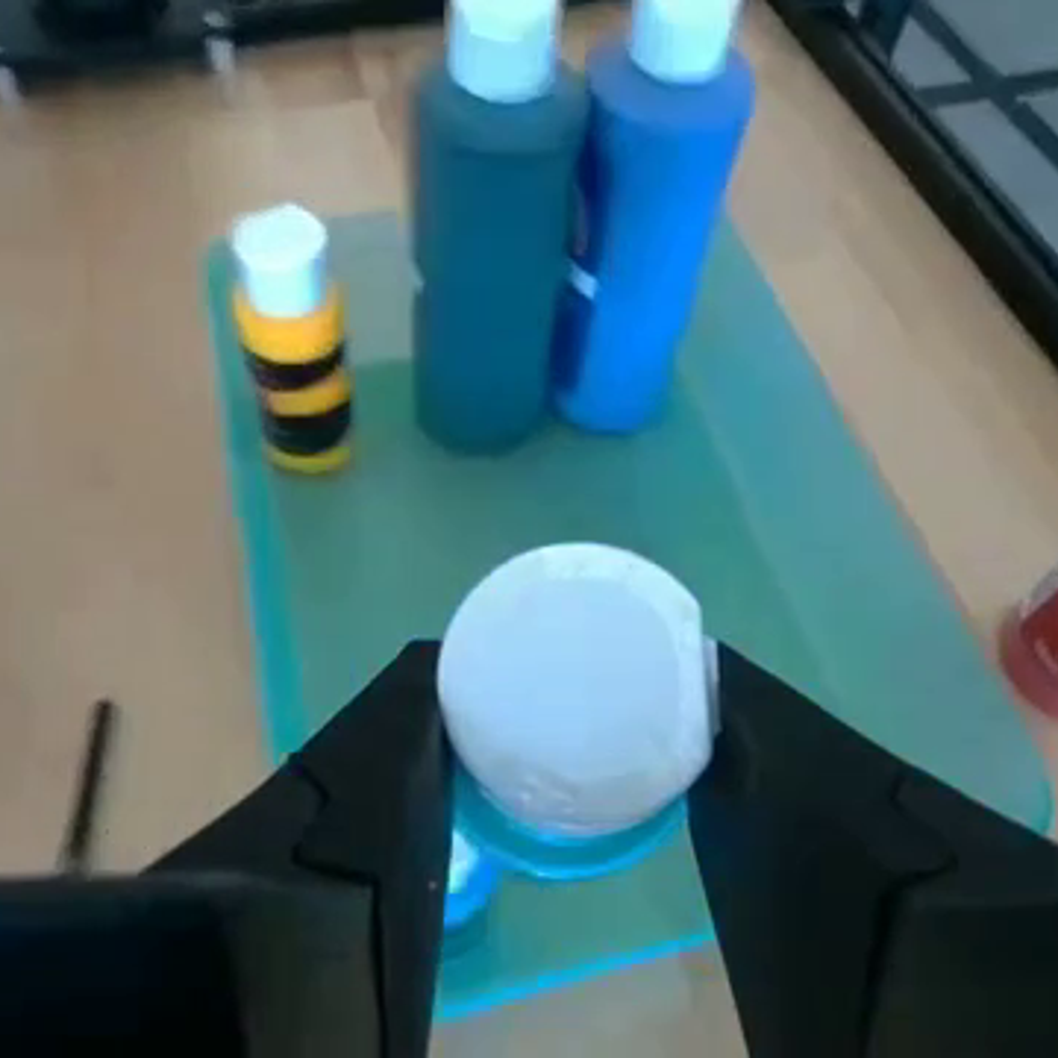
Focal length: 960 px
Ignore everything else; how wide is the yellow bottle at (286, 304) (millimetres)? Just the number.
31
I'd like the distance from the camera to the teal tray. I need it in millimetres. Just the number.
357
